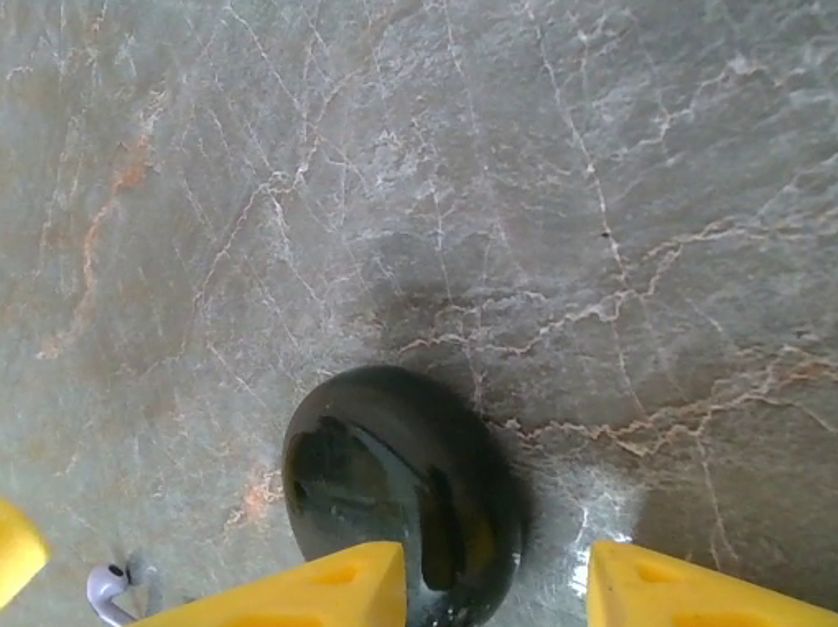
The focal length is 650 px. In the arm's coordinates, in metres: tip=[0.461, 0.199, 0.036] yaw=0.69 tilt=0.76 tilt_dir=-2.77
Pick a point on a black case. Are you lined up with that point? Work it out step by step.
Black case: pixel (392, 489)
Where the gripper would land if lowered vertically: (498, 567)
Error right in the picture ≈ -0.015 m
Error up in the picture ≈ 0.010 m
Picture right, in the arm's axes = (cos(yaw), sin(yaw)) = (cos(0.69), sin(0.69)) = (0.771, 0.637)
Picture up, in the arm's axes = (-sin(yaw), cos(yaw)) = (-0.637, 0.771)
Move = error right · picture right + error up · picture up = -0.015 · (0.771, 0.637) + 0.010 · (-0.637, 0.771) = (-0.018, -0.002) m
New position = tip + move = (0.461, 0.199) + (-0.018, -0.002) = (0.443, 0.197) m
Distance to move = √((-0.018)² + (-0.002)²) = 0.018 m
Lined up (within 0.02 m)? 0.018 < 0.02, so yes
